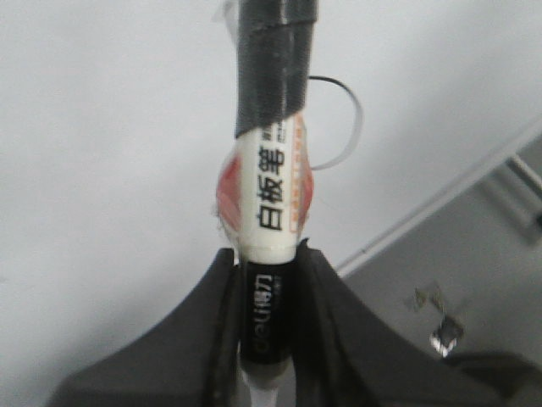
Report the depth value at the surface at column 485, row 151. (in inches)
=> Around 15.8 inches.
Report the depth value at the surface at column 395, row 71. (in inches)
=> Around 12.3 inches.
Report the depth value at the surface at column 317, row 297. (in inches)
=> Around 3.7 inches.
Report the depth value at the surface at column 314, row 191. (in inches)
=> Around 12.8 inches.
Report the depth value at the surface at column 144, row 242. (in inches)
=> Around 10.8 inches.
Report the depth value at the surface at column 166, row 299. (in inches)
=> Around 12.1 inches.
